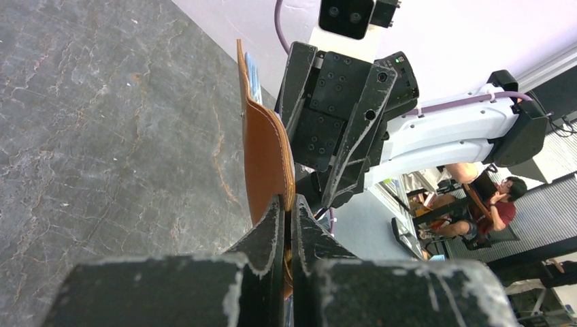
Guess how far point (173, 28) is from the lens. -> Roughly 53.3 cm.
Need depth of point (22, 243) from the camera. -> The depth is 23.2 cm.
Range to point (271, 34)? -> 63.9 cm, roughly.
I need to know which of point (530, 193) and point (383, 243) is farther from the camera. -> I think point (530, 193).
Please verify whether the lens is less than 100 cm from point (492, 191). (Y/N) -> N
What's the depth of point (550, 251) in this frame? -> About 333.2 cm.
